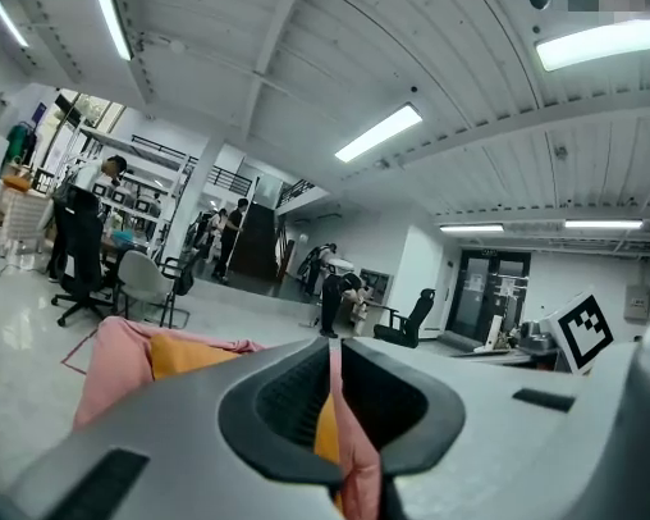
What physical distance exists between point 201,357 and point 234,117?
3368 mm

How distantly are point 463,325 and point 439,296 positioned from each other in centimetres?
117.3

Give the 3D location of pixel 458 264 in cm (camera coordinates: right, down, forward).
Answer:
(361.6, 16.4, 456.2)

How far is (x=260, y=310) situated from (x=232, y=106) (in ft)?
10.883

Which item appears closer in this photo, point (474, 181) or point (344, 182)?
point (474, 181)

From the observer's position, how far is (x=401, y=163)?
2297 mm

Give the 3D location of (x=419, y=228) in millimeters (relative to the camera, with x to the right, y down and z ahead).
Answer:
(1932, -634, 3663)

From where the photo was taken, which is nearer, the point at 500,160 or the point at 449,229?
the point at 500,160

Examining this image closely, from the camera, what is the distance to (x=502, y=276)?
374.5 centimetres

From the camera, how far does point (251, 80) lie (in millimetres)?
1635

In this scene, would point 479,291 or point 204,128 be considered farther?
point 479,291

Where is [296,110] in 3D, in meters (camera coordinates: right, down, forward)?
(-0.391, -1.883, 2.047)

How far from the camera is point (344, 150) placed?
1999mm

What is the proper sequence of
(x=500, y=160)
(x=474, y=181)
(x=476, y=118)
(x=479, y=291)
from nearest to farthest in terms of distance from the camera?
(x=476, y=118)
(x=500, y=160)
(x=474, y=181)
(x=479, y=291)

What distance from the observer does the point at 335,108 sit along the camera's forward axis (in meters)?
1.850

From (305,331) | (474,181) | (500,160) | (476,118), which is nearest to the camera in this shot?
(476,118)

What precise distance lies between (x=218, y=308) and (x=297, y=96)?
3.069 m

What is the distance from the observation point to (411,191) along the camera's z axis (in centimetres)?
318.0

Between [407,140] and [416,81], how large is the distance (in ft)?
2.720

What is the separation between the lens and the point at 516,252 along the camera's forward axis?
3530mm

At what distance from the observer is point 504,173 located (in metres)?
1.784

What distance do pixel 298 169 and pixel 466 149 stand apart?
2.682 meters

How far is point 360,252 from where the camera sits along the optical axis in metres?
4.354
